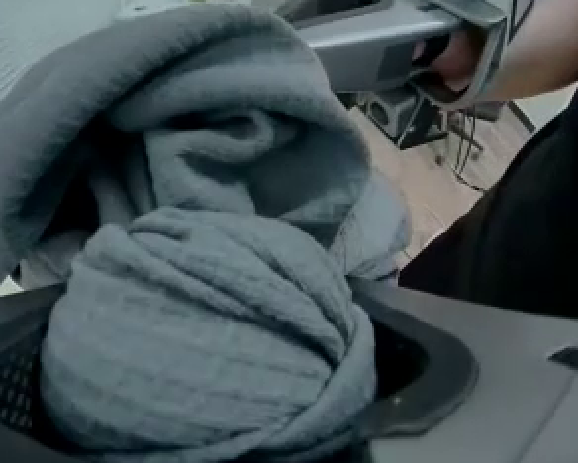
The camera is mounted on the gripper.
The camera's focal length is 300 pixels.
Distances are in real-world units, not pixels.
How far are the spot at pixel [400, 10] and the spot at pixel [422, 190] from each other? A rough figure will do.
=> 203 cm
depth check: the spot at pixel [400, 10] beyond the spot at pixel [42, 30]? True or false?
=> false
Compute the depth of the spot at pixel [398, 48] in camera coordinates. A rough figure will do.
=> 12 cm
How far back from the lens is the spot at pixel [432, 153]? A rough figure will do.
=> 219 cm
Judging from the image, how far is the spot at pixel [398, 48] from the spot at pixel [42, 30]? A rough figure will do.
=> 93 cm
